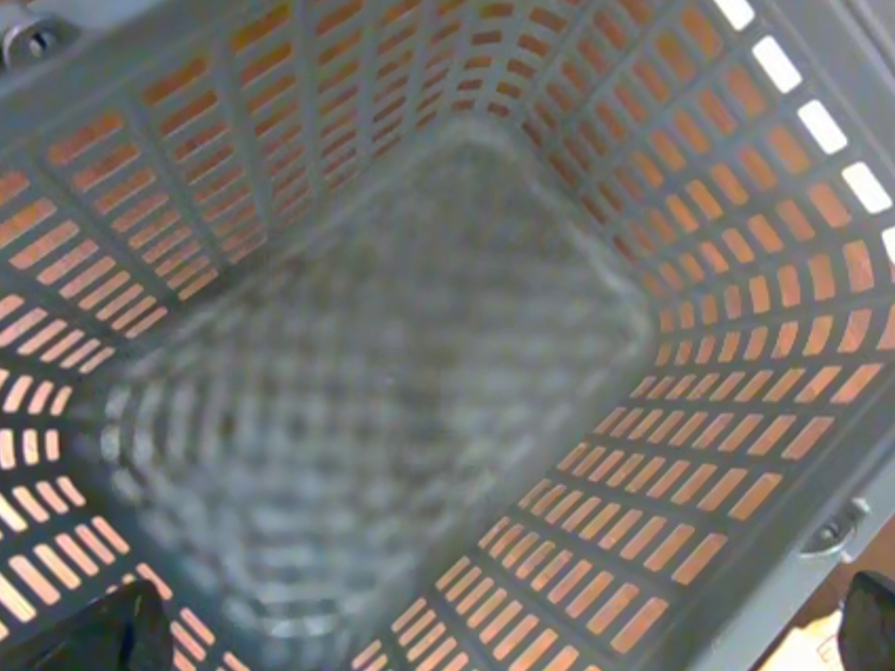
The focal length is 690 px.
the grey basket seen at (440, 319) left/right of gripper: Left
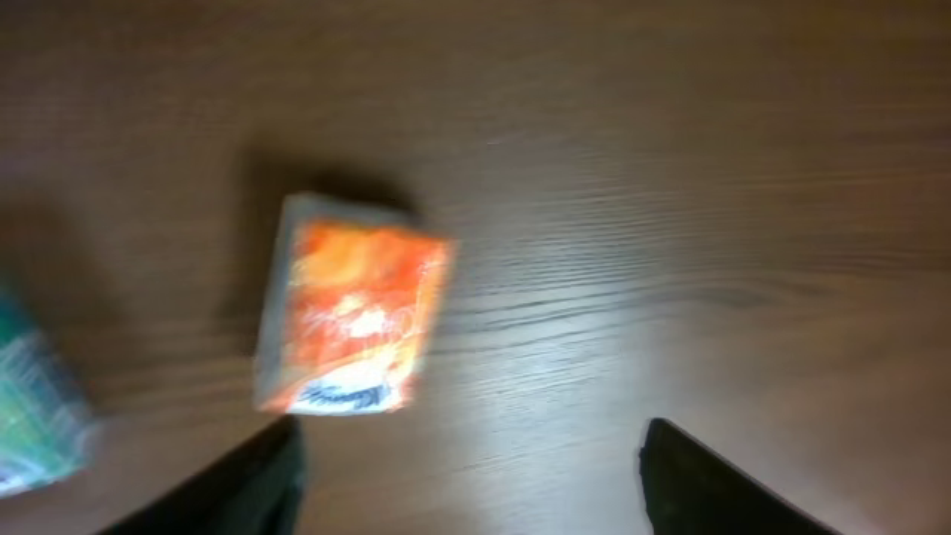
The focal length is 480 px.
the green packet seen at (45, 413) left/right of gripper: Left
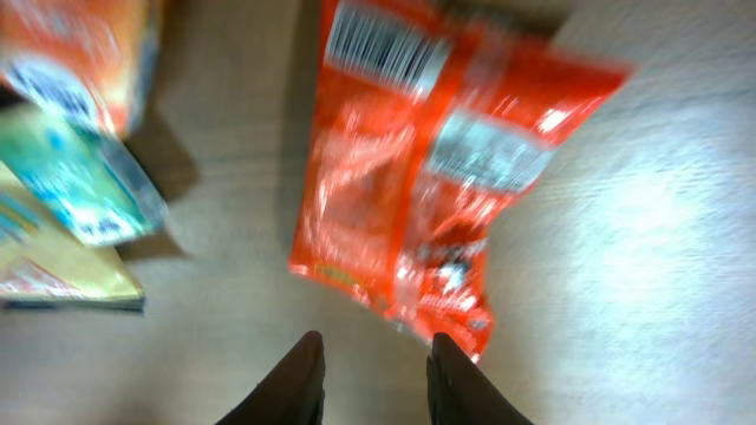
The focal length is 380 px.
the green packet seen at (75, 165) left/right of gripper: Left
